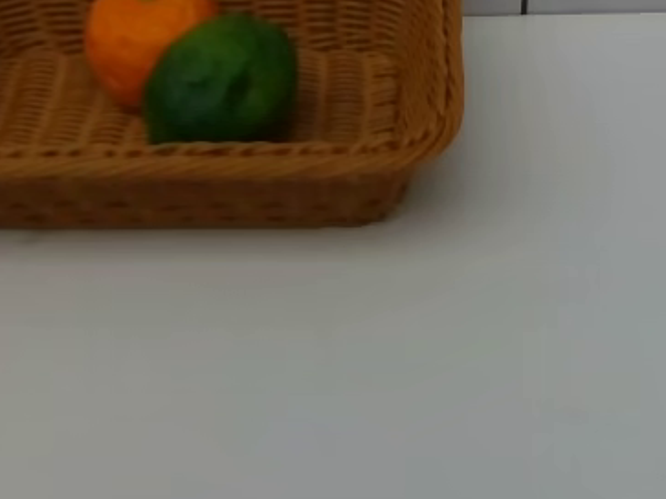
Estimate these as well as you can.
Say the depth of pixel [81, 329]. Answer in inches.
20.4 in
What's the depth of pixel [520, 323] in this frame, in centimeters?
50.0 cm
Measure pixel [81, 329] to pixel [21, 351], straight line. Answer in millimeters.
28 mm
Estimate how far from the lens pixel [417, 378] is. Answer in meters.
0.482 m
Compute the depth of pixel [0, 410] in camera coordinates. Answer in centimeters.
48.9 cm
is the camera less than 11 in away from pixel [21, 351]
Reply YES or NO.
NO
